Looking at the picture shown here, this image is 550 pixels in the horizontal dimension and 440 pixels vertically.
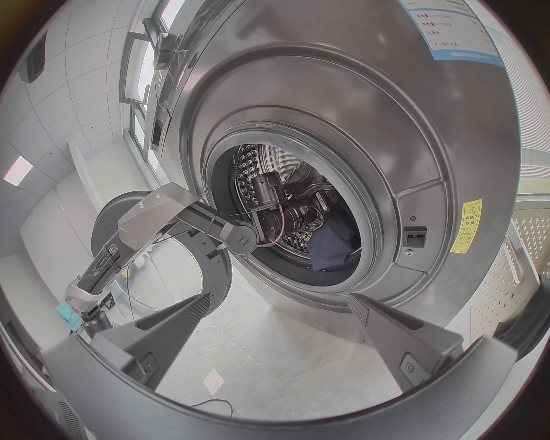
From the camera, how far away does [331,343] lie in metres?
0.392

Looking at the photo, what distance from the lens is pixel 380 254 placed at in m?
0.140

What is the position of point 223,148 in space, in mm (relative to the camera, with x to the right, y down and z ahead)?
(-68, -93, 178)

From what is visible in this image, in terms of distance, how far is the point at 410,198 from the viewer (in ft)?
0.309

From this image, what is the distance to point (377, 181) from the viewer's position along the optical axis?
0.348ft

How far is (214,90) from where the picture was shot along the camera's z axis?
12.8cm

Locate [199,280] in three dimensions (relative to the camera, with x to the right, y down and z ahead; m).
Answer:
(-0.212, 0.171, 0.372)

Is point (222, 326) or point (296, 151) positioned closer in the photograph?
point (296, 151)

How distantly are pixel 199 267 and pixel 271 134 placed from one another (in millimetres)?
372

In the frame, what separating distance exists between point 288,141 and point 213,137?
0.123 m

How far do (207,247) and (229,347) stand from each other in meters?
0.514

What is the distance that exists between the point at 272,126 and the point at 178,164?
270 mm

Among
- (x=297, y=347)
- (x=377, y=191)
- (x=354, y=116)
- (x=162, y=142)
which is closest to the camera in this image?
(x=354, y=116)

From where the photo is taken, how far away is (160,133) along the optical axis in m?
0.247

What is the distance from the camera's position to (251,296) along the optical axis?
0.734 metres

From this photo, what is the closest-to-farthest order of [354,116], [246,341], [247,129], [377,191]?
[354,116] → [377,191] → [247,129] → [246,341]

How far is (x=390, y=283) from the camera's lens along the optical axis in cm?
15.3

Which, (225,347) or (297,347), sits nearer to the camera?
(297,347)

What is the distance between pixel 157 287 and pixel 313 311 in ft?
1.476

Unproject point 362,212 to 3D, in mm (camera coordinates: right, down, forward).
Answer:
(82, -6, 126)

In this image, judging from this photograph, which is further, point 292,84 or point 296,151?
point 296,151

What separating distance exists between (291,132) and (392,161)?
0.086m

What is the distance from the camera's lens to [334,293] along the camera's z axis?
9.47 inches
